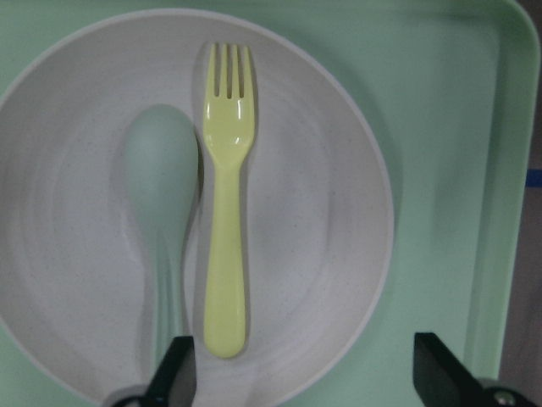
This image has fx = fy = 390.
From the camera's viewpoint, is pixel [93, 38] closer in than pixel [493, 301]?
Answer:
Yes
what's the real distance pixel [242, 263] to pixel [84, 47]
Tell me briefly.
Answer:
They're about 12.6cm apart.
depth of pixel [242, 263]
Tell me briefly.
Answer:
Somewhere near 21.1cm.
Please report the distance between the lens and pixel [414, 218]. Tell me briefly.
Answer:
It's about 21.8cm away.
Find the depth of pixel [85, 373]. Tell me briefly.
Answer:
Its depth is about 21.2cm.
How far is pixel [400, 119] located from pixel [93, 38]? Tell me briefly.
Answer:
I get 15.3cm.
